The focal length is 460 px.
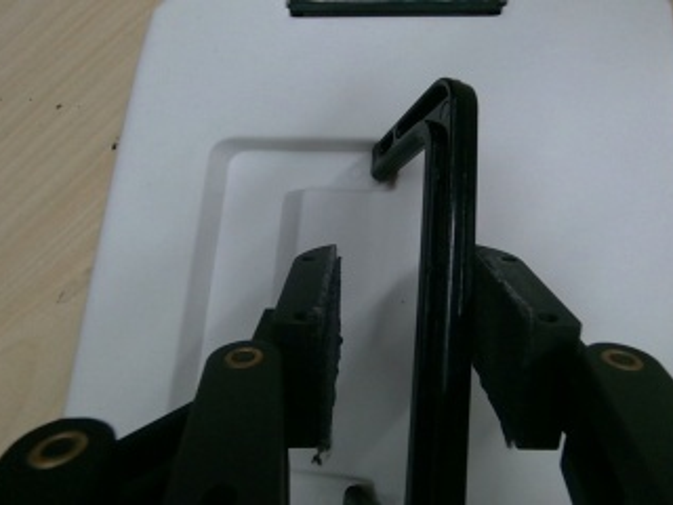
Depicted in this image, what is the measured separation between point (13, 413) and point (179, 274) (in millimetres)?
90

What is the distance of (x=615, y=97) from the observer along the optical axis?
0.427 feet

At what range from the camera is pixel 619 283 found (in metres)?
0.121

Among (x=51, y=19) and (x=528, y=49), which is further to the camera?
(x=51, y=19)

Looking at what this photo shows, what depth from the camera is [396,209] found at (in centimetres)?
13.3

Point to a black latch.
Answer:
(396, 7)

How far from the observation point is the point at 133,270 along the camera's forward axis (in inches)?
5.74

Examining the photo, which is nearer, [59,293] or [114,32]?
[59,293]

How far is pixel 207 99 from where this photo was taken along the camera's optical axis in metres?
0.153

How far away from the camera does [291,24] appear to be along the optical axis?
0.153m

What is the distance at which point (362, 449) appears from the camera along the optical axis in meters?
0.121

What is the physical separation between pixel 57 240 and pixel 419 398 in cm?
16.7

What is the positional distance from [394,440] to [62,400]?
12.4 centimetres

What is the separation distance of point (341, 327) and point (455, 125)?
0.070m

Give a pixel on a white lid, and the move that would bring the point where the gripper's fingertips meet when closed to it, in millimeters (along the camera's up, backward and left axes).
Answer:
[570, 127], offset (45, -18, -53)

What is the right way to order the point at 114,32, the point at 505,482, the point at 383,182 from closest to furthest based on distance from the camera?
the point at 505,482 → the point at 383,182 → the point at 114,32

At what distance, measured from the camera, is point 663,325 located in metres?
0.116

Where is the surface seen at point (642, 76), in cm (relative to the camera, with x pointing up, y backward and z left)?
(5.2, -13.0, -9.1)

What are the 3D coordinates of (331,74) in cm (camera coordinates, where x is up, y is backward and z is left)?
(5.7, -14.7, 0.1)
